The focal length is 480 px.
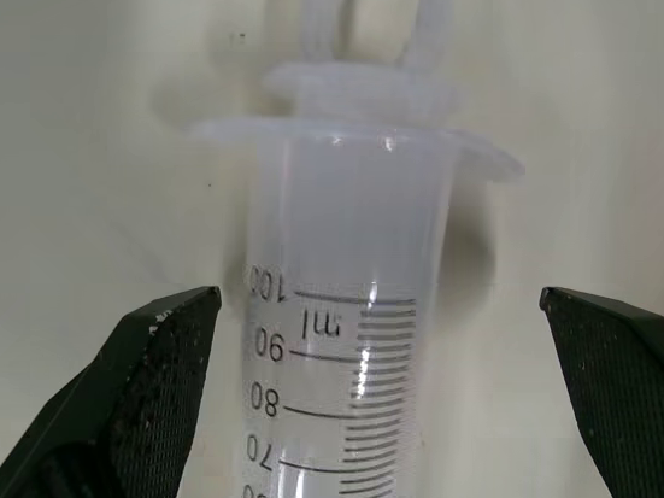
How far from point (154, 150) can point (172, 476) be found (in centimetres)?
6.8

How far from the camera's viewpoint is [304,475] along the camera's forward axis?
84 millimetres

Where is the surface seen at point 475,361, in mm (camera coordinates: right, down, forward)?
(35, 28, 115)

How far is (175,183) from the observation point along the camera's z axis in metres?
0.108

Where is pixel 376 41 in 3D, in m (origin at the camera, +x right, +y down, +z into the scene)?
(0.010, -0.046, 0.106)

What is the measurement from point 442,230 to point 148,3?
0.080 meters

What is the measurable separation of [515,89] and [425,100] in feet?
0.095

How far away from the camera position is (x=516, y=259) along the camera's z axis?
4.53 inches

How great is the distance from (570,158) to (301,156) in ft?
0.247

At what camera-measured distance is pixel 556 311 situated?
0.095 m

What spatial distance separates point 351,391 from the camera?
0.082 metres

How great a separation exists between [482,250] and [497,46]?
1.87 inches

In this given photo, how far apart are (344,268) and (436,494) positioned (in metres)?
0.075

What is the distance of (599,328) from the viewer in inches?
3.13

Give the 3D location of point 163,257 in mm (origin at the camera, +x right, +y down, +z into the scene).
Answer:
(-39, 2, 109)

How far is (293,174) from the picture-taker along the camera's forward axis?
0.077 metres

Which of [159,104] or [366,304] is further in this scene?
[159,104]

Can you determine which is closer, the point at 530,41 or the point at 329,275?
the point at 329,275

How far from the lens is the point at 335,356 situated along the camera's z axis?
0.080m

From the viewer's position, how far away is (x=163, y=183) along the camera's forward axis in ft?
0.352

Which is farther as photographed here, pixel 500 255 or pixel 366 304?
pixel 500 255
